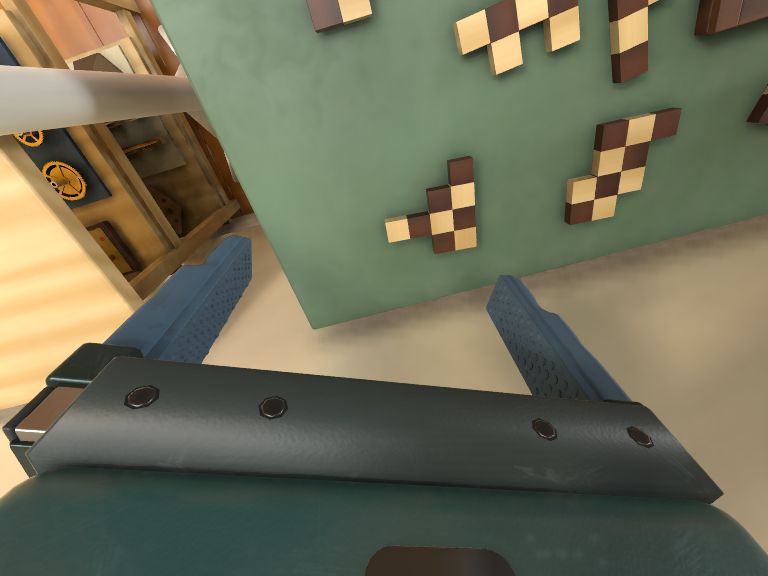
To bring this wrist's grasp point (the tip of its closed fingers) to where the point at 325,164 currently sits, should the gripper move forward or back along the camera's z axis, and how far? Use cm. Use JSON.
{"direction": "forward", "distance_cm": 17.8}

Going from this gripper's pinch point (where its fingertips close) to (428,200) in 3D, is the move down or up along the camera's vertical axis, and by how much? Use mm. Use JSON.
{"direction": "up", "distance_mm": 84}

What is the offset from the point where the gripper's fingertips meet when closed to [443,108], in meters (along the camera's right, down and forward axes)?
(0.058, -0.162, 0.157)

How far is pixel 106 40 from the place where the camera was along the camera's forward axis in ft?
2.89

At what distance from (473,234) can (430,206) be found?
0.06 metres

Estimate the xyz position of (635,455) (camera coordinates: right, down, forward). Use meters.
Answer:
(0.047, 0.031, 0.062)

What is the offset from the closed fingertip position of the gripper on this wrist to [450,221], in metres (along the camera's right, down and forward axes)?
(0.073, -0.065, 0.201)

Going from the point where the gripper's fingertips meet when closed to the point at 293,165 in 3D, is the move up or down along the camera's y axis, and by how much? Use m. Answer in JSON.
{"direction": "up", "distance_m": 0.116}

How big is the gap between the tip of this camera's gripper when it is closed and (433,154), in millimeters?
225

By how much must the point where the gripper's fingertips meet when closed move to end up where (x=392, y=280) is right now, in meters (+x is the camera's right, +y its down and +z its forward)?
(0.013, -0.003, 0.250)

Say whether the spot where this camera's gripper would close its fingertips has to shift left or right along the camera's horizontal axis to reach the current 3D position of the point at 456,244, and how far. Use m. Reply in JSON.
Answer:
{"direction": "right", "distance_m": 0.083}

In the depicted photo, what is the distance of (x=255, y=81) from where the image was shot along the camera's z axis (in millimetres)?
292

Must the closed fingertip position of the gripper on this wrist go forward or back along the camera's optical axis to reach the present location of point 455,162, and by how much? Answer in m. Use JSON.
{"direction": "forward", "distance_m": 0.170}

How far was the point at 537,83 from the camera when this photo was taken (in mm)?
303

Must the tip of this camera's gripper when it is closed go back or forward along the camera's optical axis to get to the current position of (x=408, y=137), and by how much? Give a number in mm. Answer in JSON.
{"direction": "forward", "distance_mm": 169}

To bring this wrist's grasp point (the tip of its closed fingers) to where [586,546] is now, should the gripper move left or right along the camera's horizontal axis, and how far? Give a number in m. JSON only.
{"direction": "right", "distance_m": 0.031}

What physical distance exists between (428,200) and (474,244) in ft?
0.24

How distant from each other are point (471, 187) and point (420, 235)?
0.07 m

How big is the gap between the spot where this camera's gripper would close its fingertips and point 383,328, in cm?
28.7

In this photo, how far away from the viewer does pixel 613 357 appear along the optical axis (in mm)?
305
